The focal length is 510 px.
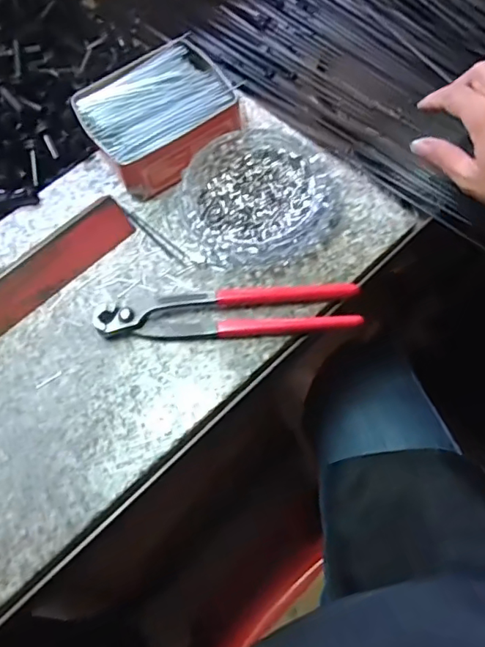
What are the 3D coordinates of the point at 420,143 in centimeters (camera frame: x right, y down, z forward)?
(13.6, -13.8, 39.1)

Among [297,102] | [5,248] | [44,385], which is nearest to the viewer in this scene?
[44,385]

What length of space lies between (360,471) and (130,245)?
0.977 ft

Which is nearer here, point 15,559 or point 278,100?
point 15,559

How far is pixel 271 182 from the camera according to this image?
43.0 centimetres

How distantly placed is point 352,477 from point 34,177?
0.41 m

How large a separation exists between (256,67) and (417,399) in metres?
0.37

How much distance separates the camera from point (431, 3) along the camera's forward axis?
52.3 cm

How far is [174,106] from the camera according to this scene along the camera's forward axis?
0.43 m

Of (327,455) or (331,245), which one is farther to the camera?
(327,455)

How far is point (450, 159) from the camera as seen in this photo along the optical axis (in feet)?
1.23

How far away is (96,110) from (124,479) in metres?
0.30

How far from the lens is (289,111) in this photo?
49.1 centimetres

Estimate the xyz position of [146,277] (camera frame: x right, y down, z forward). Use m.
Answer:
(-0.079, -0.038, 0.420)

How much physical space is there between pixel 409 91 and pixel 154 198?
264 millimetres

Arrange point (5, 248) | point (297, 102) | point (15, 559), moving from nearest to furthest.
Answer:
point (15, 559)
point (5, 248)
point (297, 102)

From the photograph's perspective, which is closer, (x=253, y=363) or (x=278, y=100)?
(x=253, y=363)

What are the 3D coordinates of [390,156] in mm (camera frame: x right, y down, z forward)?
(132, -149, 456)

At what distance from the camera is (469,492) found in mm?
466

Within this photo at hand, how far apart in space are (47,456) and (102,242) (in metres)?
0.18

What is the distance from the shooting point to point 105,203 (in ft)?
1.38

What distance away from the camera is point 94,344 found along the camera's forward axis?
15.75 inches

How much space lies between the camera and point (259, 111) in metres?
0.48
